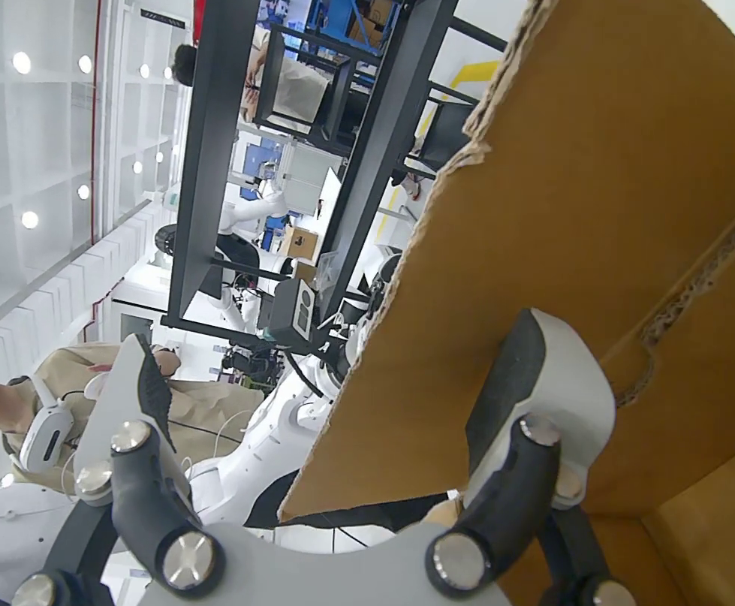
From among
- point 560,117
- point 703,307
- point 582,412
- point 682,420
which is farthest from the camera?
point 682,420

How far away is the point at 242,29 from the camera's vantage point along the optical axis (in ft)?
2.222

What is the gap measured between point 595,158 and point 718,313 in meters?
0.096

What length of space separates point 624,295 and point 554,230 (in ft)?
0.150

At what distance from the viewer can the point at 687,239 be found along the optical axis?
13.0cm

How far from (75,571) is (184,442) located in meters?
0.891

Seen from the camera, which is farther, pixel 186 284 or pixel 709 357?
pixel 186 284

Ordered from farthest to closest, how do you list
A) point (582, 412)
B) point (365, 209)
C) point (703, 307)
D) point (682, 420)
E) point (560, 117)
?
point (365, 209)
point (682, 420)
point (703, 307)
point (560, 117)
point (582, 412)

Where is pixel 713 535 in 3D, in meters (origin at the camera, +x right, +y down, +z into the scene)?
(0.214, 0.144, 0.223)

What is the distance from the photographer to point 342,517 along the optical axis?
35.89 inches

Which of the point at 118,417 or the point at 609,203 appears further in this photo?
the point at 609,203

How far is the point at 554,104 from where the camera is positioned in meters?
0.102

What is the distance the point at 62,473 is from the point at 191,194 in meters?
0.711

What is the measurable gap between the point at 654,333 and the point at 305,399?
0.395 metres

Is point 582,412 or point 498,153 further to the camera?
point 498,153

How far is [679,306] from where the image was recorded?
147mm

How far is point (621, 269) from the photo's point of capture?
136 millimetres

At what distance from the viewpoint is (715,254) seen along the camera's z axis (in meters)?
0.134

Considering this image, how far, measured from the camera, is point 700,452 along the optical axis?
0.709ft

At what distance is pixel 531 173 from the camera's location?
0.113 m

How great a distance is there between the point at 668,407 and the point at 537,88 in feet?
0.571

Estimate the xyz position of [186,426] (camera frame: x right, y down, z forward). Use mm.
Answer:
(-437, 304, 845)

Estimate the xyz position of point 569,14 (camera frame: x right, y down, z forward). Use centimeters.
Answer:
(5.1, -7.2, 8.9)
